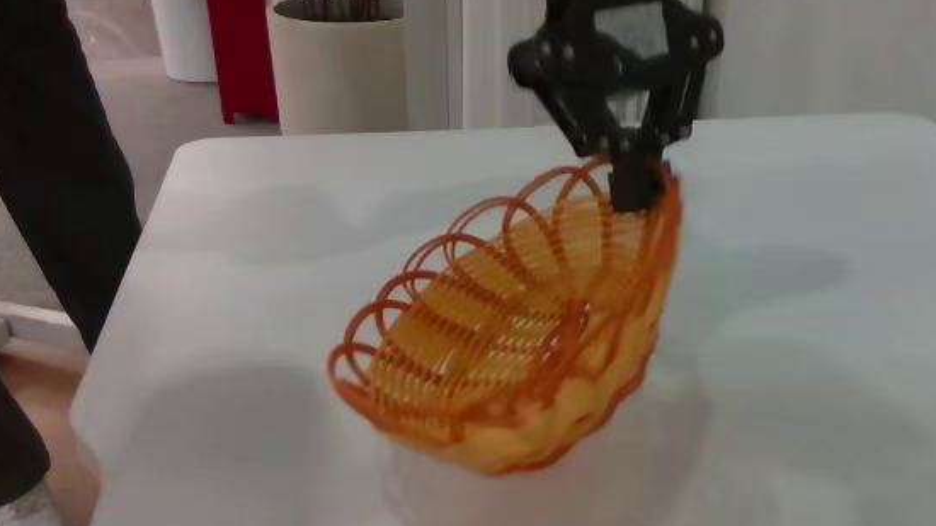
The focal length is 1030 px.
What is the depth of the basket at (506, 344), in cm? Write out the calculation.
Physical size: about 15.5 cm
Edges: (408, 444), (668, 170)
Size in pixels = sqrt((668 - 408)^2 + (444 - 170)^2) = 378 px
Distance from the camera = focal length * physical size / size in pixels = 1030 * 15.5 / 378 = 42.2 cm
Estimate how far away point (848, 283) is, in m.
0.574
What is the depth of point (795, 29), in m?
1.191
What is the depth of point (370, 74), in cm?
192.4
